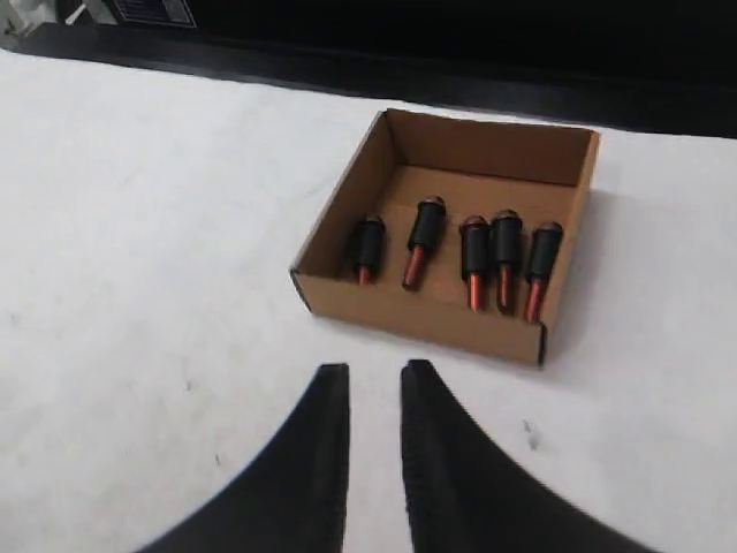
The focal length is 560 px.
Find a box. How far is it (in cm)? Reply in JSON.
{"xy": [413, 312], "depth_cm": 32.0}
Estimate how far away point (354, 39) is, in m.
0.531
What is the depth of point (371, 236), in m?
0.382
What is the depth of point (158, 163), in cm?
49.7
